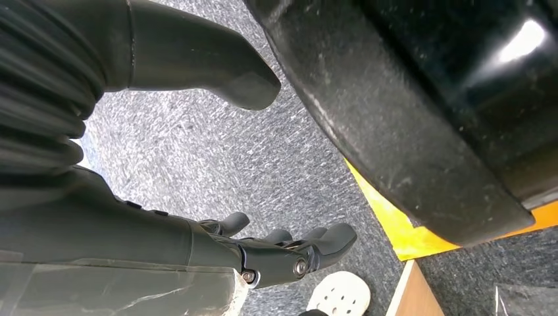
Q: the surface at (266,52) or the surface at (447,270) nearer to camera
A: surface at (447,270)
Q: Report the depth value at the surface at (242,165). I need it in cm. Digits only.
A: 72.2
Q: what depth is the surface at (274,146) at
I need it in cm. Digits only.
A: 66.8
Q: How far off is the surface at (447,270) from the surface at (266,52), in cm? Digits only.
A: 54.2
Q: The surface at (416,286) closer than the surface at (299,123)? Return a boolean.
A: true
Q: Can you measure the surface at (416,286) to the surface at (274,146), in cm? Digits only.
A: 38.6
Q: What is the distance between the camera and the surface at (243,126), in cm? Digits only.
A: 70.2
